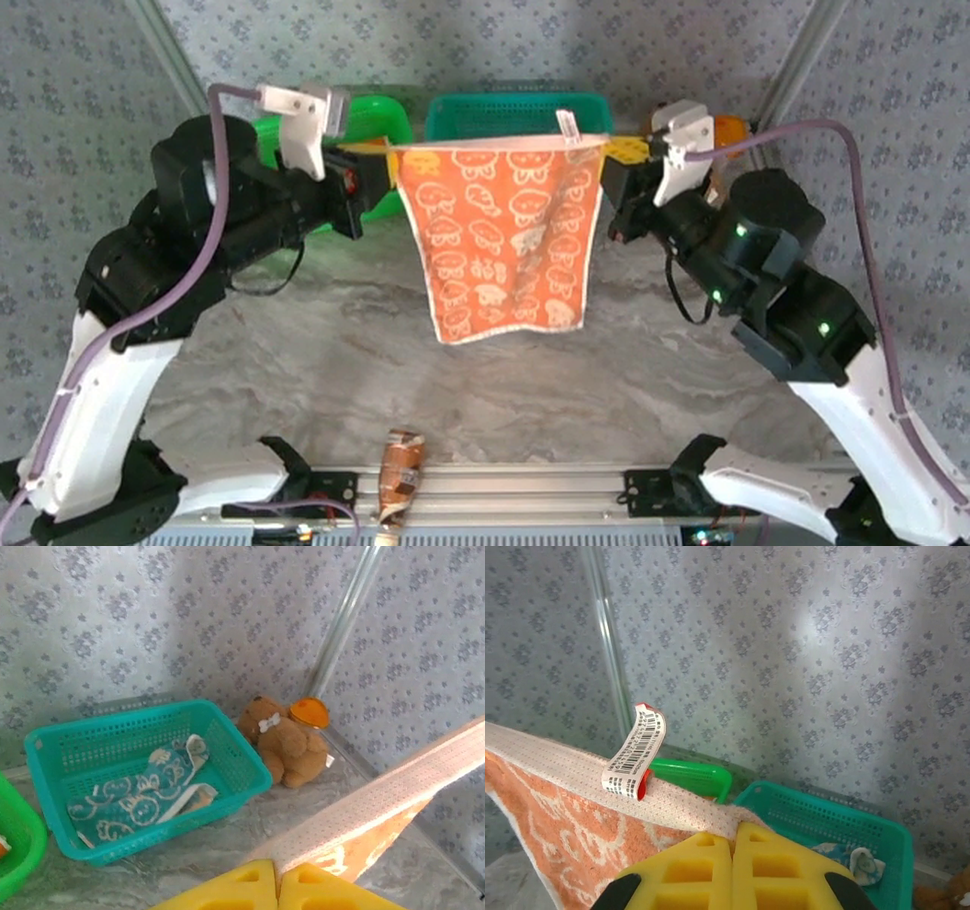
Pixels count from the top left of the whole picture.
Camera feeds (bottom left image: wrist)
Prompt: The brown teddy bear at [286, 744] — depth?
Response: 29.2 inches

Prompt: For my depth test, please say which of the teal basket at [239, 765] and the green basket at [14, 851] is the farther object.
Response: The teal basket

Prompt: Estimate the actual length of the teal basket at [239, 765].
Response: 14.0 inches

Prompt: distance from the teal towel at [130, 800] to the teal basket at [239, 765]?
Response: 8.4 inches

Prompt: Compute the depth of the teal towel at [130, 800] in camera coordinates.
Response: 23.6 inches

